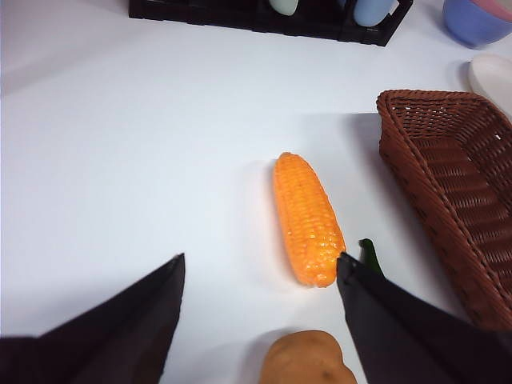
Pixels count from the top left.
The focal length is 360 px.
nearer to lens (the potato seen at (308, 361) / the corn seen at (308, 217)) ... potato
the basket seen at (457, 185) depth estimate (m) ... 0.430
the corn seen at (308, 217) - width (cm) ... 5.1
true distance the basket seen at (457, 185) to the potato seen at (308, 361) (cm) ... 30.4
